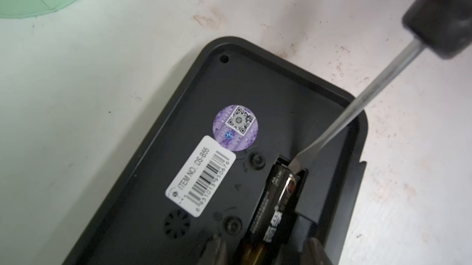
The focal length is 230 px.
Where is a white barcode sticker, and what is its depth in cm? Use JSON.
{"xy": [191, 190], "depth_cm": 10.5}
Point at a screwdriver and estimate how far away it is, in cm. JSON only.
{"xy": [445, 18], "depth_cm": 6.2}
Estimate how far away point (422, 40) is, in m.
0.067
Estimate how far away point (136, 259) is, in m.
0.095
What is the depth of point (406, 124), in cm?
16.9
